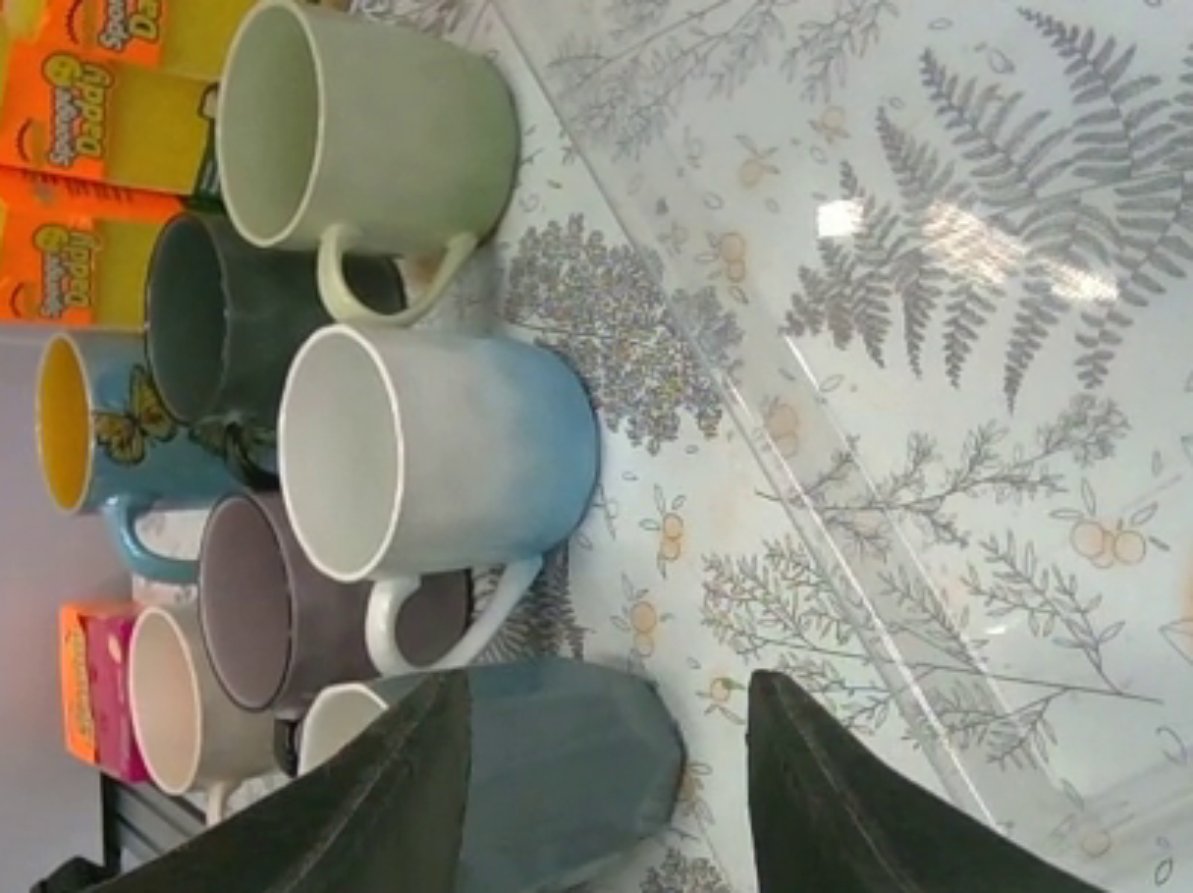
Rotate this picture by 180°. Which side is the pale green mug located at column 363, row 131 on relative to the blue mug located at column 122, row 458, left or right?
left

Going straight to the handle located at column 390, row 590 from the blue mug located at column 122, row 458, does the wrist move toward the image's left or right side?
right

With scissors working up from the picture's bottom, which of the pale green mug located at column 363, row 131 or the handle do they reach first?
the handle

